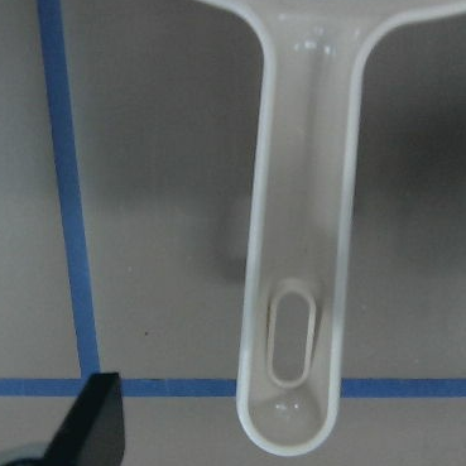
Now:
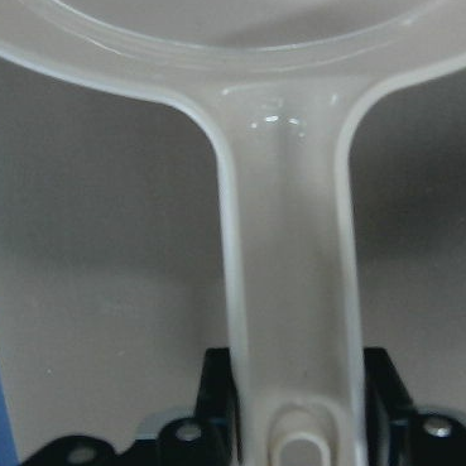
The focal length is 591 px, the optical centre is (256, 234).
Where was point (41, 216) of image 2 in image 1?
[134, 136]
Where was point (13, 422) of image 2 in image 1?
[95, 309]
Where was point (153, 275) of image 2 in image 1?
[220, 192]
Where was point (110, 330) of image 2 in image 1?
[181, 236]
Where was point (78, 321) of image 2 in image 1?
[156, 227]
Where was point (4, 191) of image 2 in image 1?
[107, 113]
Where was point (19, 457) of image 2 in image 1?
[98, 343]
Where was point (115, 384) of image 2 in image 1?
[181, 284]
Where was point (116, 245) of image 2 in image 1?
[193, 164]
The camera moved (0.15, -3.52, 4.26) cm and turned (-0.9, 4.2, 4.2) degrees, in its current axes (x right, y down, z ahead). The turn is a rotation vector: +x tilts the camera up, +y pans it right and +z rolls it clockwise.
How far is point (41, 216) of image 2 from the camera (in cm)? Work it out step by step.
Match in image 1: (134, 136)
Lens distortion: small
With the camera's turn undone = (134, 136) rotated by (0.9, -4.2, -4.2) degrees = (80, 136)
Parallax in y = 136 − 216 = -80 px
Pixels from centre = 136 − 234 = -98 px
Depth = (focal length × move down − pixels from centre × move ahead) ÷ parallax = (591 × (-3.52) − (-98) × 4.26) ÷ (-80) = (-2080.32 − (-417.48)) ÷ (-80) = -1662.84 ÷ (-80) = 20.8 cm
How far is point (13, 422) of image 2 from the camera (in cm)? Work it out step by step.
Match in image 1: (95, 309)
Lens distortion: small
With the camera's turn undone = (95, 309) rotated by (0.9, -4.2, -4.2) degrees = (54, 315)
Parallax in y = 315 − 422 = -107 px
Pixels from centre = 315 − 234 = 81 px
Depth = (focal length × move down − pixels from centre × move ahead) ÷ parallax = (591 × (-3.52) − 81 × 4.26) ÷ (-107) = (-2080.32 − 345.06) ÷ (-107) = -2425.38 ÷ (-107) = 22.7 cm
